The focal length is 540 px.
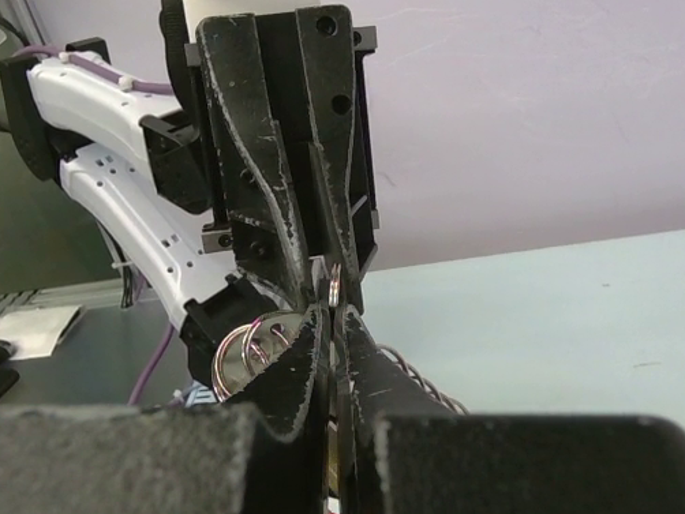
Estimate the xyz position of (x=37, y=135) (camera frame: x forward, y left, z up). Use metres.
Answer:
(0.483, 0.281, 0.112)

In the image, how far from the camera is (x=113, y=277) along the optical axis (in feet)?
2.976

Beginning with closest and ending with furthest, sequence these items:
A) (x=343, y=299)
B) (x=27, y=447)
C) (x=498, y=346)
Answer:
1. (x=27, y=447)
2. (x=343, y=299)
3. (x=498, y=346)

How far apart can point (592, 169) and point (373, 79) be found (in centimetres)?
32.7

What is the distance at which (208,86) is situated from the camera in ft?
0.673

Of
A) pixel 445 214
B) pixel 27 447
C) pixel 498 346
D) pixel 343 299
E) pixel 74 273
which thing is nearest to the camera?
pixel 27 447

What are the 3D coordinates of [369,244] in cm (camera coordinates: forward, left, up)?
(23.9, -1.2, 0.6)

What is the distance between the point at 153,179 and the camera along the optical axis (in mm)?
369

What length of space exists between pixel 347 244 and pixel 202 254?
0.358 meters

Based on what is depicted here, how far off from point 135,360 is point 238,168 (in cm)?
54.4

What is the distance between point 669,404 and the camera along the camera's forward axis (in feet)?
1.558

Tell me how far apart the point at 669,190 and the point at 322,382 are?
0.803m

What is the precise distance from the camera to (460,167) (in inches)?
29.28

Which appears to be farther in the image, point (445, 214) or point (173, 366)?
point (445, 214)

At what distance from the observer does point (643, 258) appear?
67.4cm

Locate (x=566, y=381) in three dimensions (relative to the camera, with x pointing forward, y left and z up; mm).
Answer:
(521, -219, -121)

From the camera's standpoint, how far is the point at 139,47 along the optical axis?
68.9cm

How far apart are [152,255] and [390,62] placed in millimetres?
394

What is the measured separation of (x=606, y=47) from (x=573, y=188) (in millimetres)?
189

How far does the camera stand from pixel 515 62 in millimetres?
671

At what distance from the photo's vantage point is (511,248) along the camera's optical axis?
0.800 m

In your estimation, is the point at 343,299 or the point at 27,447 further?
the point at 343,299

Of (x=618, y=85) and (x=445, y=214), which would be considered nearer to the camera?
(x=618, y=85)
